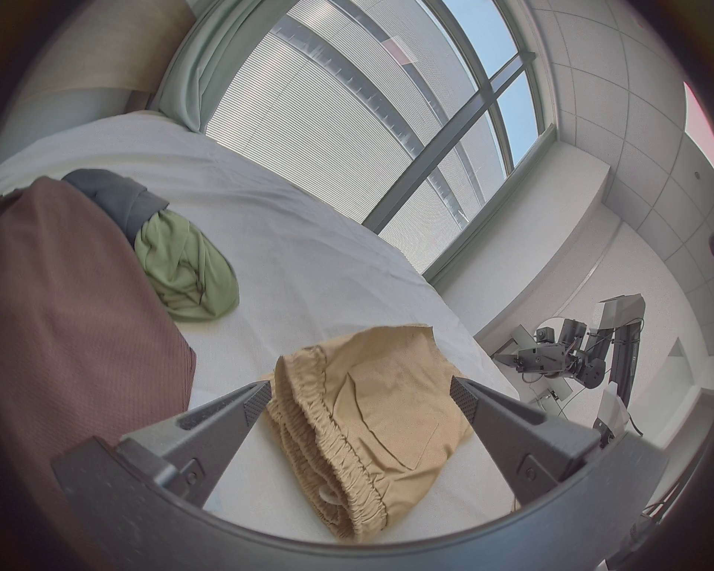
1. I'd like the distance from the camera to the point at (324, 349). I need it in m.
Relative to the camera, the point at (324, 349) sits at a depth of 0.141 m.
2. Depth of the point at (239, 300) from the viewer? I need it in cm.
In camera coordinates, the point at (239, 300) has a depth of 20.0 cm.
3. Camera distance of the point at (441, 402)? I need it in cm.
Looking through the camera, the point at (441, 402) is about 26.7 cm away.
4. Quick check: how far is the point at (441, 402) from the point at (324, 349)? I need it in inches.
A string stretched from the point at (441, 402) to the point at (324, 349) would measure 9.8 in.
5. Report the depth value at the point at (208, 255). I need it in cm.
The range from the camera to the point at (208, 255) is 17.0 cm.
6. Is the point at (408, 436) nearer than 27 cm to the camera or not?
Yes.
